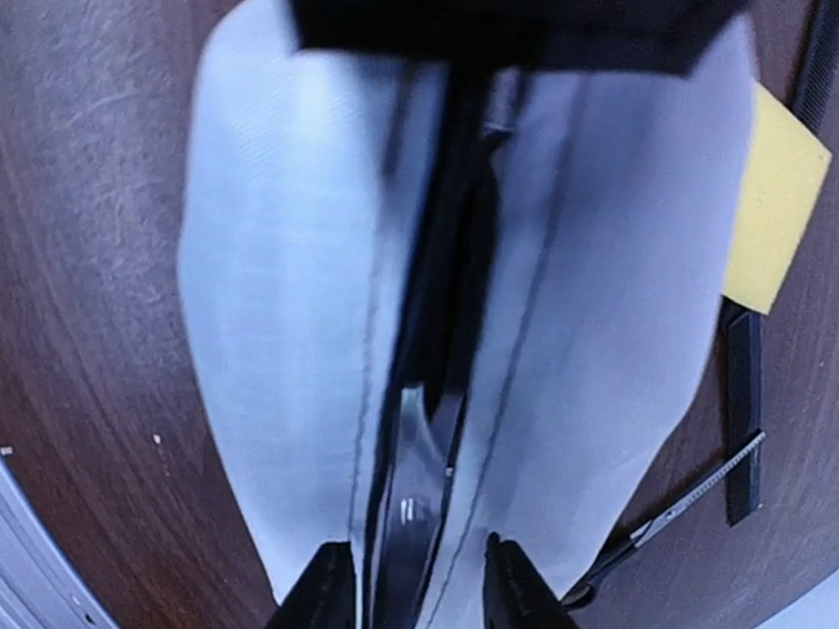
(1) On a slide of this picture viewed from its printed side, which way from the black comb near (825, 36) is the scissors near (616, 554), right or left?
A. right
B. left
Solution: B. left
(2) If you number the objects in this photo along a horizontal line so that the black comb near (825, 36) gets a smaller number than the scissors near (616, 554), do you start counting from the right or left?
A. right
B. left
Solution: A. right
